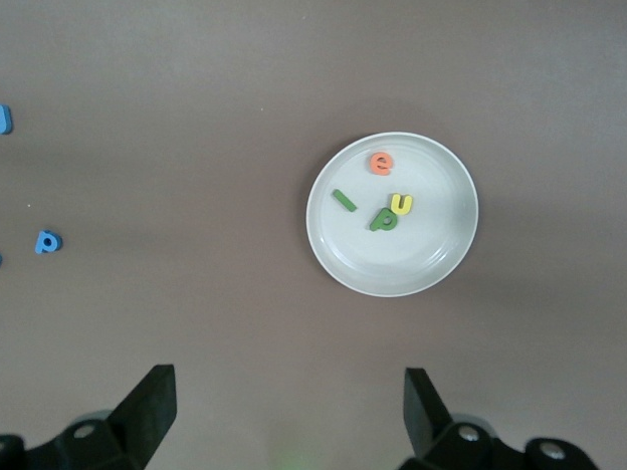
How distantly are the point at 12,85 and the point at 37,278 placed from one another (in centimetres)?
24.6

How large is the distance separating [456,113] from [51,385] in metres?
0.679

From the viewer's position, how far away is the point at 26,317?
54.9cm

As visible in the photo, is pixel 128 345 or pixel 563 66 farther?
pixel 128 345

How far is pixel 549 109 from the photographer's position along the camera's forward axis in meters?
0.426

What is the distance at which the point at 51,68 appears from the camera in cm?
44.1

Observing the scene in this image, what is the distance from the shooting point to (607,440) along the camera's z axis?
55.7cm

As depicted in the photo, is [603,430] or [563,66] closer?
[563,66]

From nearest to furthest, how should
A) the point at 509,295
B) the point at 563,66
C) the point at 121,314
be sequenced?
1. the point at 563,66
2. the point at 509,295
3. the point at 121,314

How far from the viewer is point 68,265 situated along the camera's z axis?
0.518 m

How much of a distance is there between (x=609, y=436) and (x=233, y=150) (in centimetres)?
66.2

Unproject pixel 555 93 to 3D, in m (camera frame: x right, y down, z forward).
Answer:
(0.266, -0.156, 0.420)

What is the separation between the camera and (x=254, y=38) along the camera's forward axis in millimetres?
419

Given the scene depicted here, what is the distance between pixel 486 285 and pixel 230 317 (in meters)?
0.341

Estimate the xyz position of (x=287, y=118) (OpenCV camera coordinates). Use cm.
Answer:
(-2.9, -13.3, 44.4)

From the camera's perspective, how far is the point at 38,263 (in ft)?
1.706

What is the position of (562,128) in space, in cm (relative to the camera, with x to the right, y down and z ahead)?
(28.1, -12.1, 43.1)

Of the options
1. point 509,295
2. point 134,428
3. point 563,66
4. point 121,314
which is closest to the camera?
point 134,428

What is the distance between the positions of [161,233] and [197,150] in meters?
0.119

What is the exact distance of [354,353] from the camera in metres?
0.537

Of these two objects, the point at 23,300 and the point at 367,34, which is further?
the point at 23,300

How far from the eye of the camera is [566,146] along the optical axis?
437 millimetres

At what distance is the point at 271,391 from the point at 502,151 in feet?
1.459
